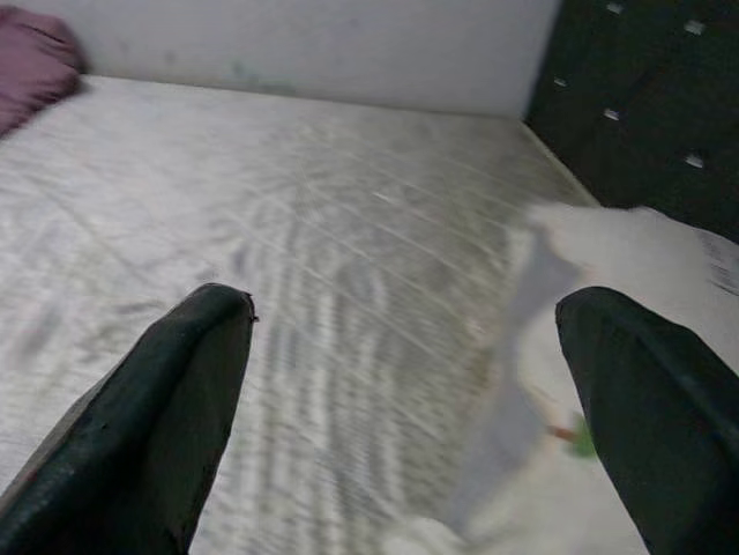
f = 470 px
Looking at the surface at 646,500 and the surface at 607,249, the camera sits closer to the surface at 646,500.
In this image, the depth of the surface at 118,264 is roughly 26 in.
The z-distance from the camera to the surface at 80,297 is 23 in.
Along the camera's viewing axis, the surface at 408,244 is 31 in out.
From the viewpoint of this photo, the surface at 649,353 is 3 in away.
The 3D distance between the surface at 649,353 and the surface at 607,249 comes to 21 in.
Taking depth into account, the surface at 646,500 and the surface at 408,244 are 28 in apart.
